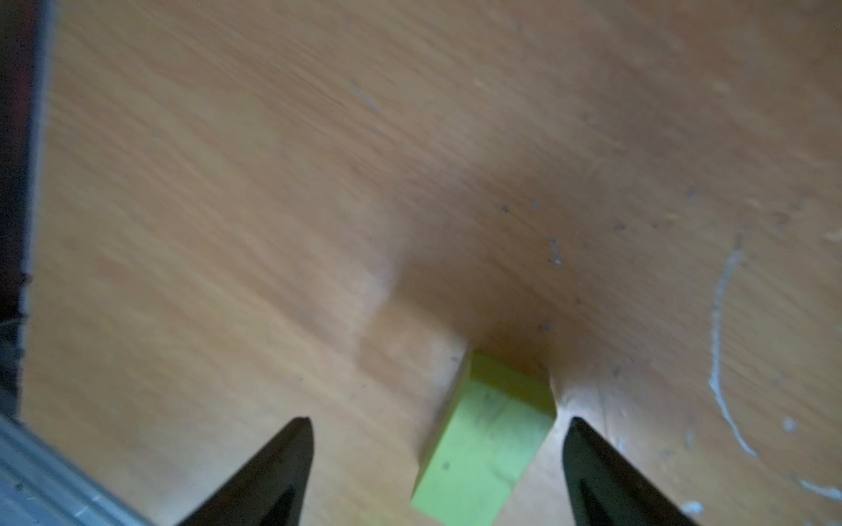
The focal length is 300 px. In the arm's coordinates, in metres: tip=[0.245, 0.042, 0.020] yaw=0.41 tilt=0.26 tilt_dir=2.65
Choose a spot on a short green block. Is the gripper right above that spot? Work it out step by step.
Short green block: at (487, 446)
Spot straight below the gripper: (438, 393)
Error right in the image ≈ 0.019 m
Error up in the image ≈ -0.006 m
Image right, in the arm's axes = (cos(yaw), sin(yaw)) = (cos(0.41), sin(0.41)) = (0.917, 0.399)
Image up, in the arm's axes = (-sin(yaw), cos(yaw)) = (-0.399, 0.917)
Move = error right * image right + error up * image up = 0.019 * (0.917, 0.399) + (-0.006) * (-0.399, 0.917) = (0.020, 0.002) m
Target = tip + move = (0.245, 0.042) + (0.020, 0.002) = (0.265, 0.044) m
Length of the move = sqrt(0.020^2 + 0.002^2) = 0.02010 m
Lined up (within 0.02 m)? 0.02010 >= 0.02, so no
